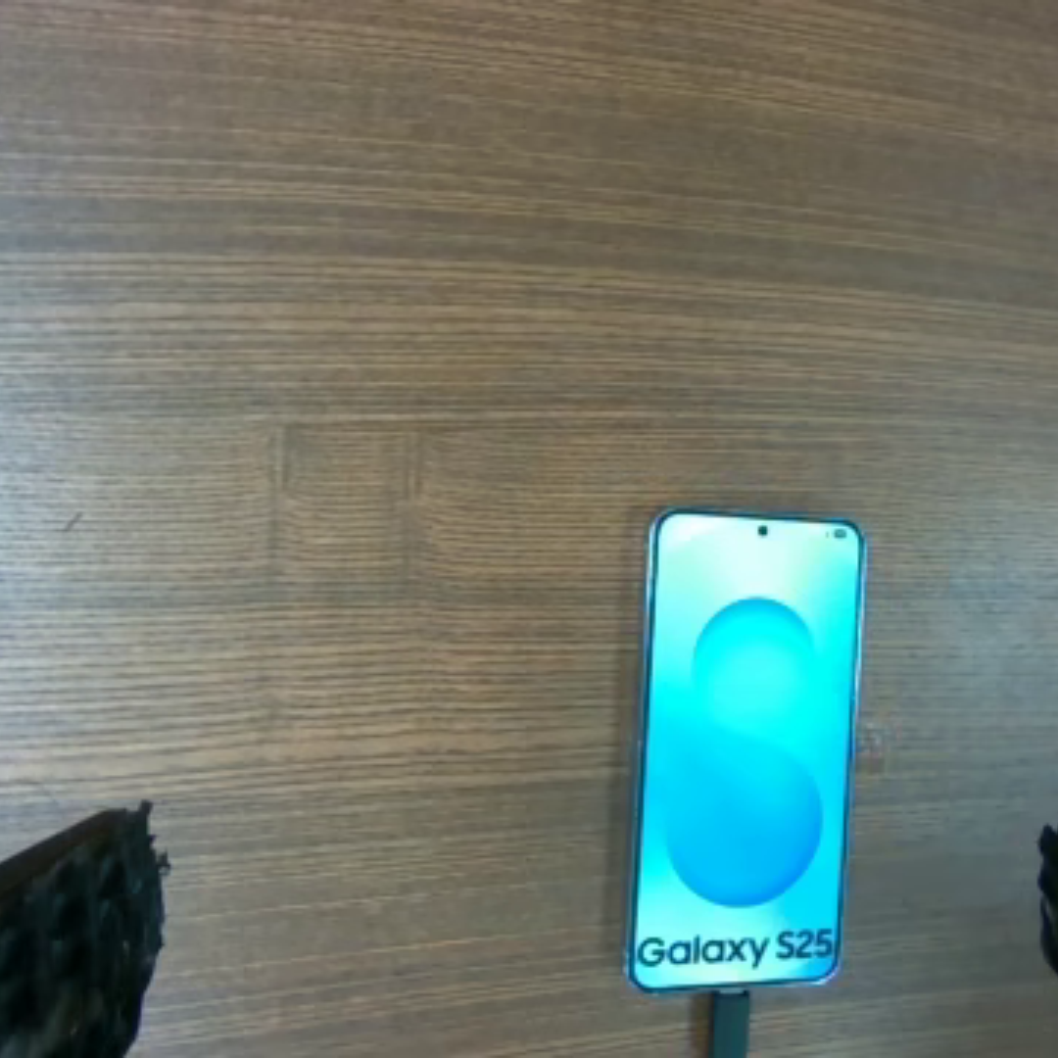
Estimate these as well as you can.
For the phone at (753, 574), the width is 6.8 cm.
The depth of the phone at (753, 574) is 29.3 cm.
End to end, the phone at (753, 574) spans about 14.4 cm.
